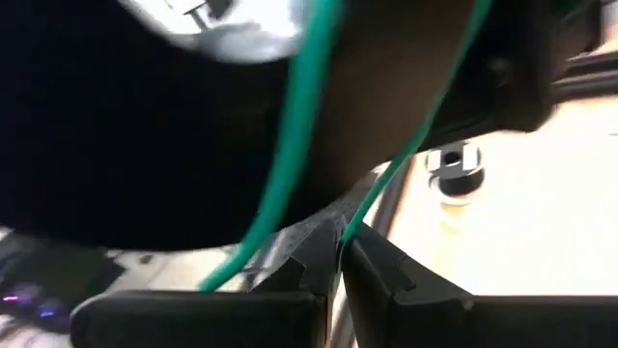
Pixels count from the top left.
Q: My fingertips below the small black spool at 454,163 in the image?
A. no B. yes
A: B
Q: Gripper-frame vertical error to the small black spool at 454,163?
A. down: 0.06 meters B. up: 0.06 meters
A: A
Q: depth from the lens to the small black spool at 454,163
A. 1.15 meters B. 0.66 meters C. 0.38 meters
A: C
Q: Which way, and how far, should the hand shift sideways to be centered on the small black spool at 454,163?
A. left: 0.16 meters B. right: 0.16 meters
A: B
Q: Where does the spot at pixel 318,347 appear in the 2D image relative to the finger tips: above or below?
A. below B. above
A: A
